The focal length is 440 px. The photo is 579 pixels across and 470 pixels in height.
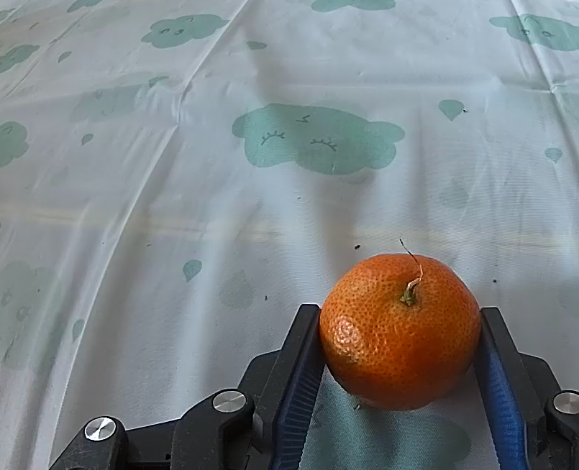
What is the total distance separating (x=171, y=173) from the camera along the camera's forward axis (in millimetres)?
184

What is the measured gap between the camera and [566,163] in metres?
0.151

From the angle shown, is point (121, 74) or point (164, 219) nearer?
point (164, 219)

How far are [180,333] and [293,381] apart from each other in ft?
0.205

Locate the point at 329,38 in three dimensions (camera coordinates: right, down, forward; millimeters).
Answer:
(18, -109, 230)

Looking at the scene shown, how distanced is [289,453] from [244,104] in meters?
0.163

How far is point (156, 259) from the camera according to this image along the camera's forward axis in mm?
158

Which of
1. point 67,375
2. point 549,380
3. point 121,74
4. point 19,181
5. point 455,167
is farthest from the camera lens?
point 121,74

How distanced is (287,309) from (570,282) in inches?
3.63

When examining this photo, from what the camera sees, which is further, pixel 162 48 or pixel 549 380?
pixel 162 48

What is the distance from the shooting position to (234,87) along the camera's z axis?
0.701 feet

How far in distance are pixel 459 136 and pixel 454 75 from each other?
46 millimetres

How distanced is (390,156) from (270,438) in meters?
0.124

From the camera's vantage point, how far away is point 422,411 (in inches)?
4.38

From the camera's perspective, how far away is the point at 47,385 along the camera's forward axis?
135 millimetres

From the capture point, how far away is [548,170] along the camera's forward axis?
0.151 m

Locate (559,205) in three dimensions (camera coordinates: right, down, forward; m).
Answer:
(0.099, -0.010, 0.141)

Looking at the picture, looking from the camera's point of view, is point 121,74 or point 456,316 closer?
point 456,316

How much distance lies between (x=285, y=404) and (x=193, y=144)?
0.452 feet

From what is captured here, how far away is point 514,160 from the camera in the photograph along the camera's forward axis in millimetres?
157

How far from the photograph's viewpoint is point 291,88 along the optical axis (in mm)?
205

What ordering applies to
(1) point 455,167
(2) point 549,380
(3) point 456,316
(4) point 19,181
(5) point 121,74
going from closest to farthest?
1. (2) point 549,380
2. (3) point 456,316
3. (1) point 455,167
4. (4) point 19,181
5. (5) point 121,74

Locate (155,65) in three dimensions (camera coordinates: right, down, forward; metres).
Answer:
(-0.084, -0.097, 0.243)
